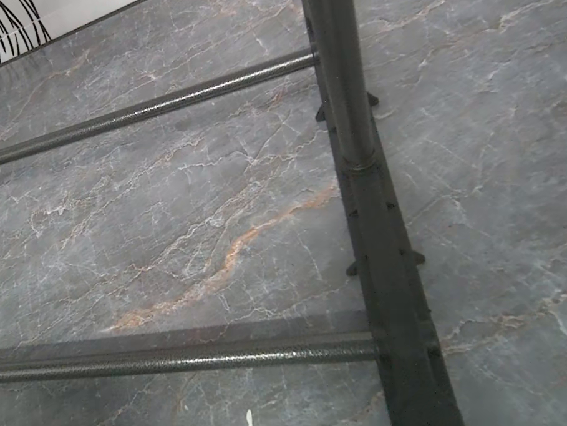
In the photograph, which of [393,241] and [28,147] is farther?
[28,147]

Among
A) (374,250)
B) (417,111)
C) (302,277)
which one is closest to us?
(374,250)

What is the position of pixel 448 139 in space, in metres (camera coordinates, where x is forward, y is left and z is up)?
(0.265, -0.091, 0.040)

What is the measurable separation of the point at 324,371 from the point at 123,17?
1.261 feet

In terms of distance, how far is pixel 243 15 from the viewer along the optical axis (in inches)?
14.37

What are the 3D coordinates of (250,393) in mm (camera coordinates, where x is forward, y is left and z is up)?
(226, 20, -89)

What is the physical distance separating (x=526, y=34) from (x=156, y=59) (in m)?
0.278

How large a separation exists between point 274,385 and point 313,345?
34 millimetres

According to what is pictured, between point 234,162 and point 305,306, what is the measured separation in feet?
0.359

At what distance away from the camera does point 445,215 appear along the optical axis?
0.804 ft

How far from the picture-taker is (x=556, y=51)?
0.274m

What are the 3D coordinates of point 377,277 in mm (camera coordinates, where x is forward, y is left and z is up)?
(212, -42, -28)

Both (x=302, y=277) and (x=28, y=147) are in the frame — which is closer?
(x=302, y=277)

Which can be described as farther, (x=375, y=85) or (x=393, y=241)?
(x=375, y=85)

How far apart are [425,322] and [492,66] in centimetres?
16.1

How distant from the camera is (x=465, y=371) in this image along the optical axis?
0.210m

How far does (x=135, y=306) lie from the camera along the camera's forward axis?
265 millimetres

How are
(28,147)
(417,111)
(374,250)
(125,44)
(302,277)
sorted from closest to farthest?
1. (374,250)
2. (302,277)
3. (417,111)
4. (28,147)
5. (125,44)

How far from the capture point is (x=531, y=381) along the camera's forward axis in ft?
0.669

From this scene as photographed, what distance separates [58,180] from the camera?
33.6cm

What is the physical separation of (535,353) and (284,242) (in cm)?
12.5

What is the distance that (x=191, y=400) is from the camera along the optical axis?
0.758 feet

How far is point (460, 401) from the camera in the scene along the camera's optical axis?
0.205 metres
